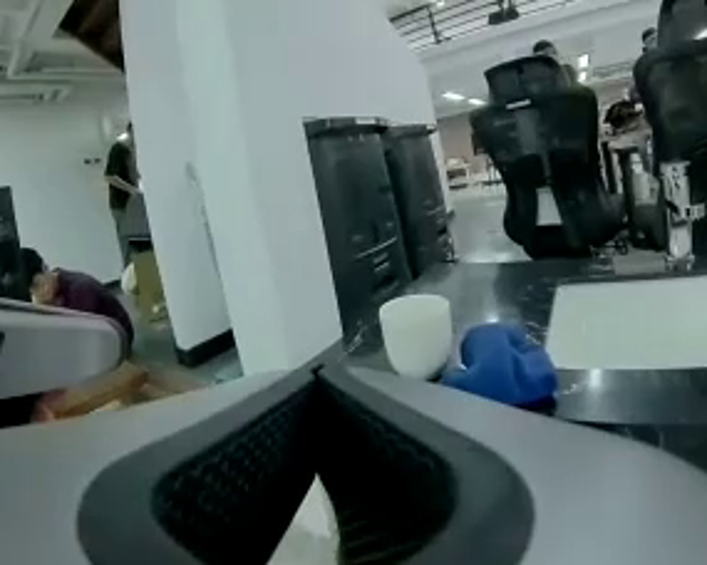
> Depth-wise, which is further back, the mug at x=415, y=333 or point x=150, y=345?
Point x=150, y=345.
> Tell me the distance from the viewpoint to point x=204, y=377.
5.8 feet.
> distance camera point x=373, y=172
5.1 feet.
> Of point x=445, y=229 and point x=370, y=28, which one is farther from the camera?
Point x=370, y=28.
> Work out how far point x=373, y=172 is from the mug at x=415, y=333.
4.1 feet.
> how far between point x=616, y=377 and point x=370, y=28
11.4 feet.
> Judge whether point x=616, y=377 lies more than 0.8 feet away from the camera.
Yes.
